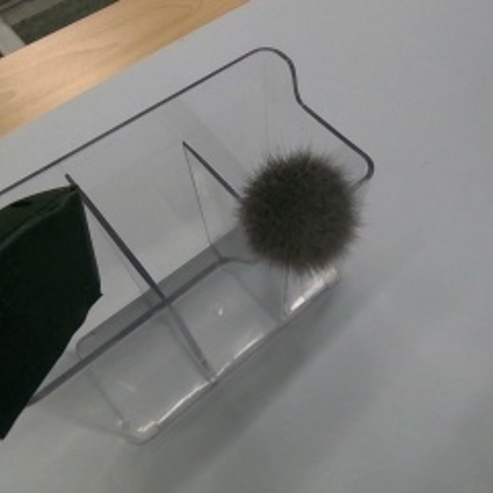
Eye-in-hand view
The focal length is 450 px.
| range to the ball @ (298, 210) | 9.5 centimeters. |
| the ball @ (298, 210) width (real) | 2.6 centimeters. |
